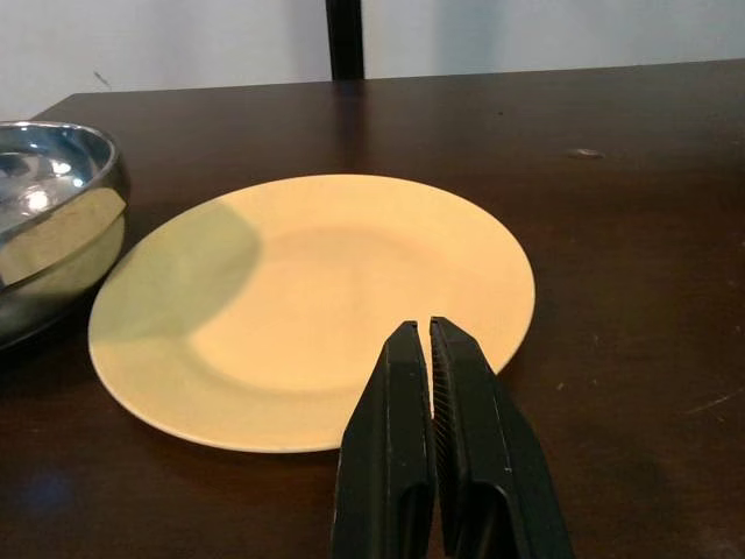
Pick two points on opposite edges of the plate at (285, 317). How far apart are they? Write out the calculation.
Real size ≈ 20.6 cm
Endpoints: (116, 398), (494, 218)
Apparent size = √((494 - 116)² + (398 - 218)²) = 419 px
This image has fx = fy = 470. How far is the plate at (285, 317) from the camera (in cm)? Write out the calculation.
Depth = focal length × real size / apparent size = 470 × 20.6 / 419 = 23.1 cm
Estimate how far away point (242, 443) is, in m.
0.165
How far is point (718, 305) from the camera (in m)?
0.229
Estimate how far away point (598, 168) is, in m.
0.360
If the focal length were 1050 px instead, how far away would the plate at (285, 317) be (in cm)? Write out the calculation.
Depth = focal length × real size / apparent size = 1050 × 20.6 / 419 = 51.6 cm
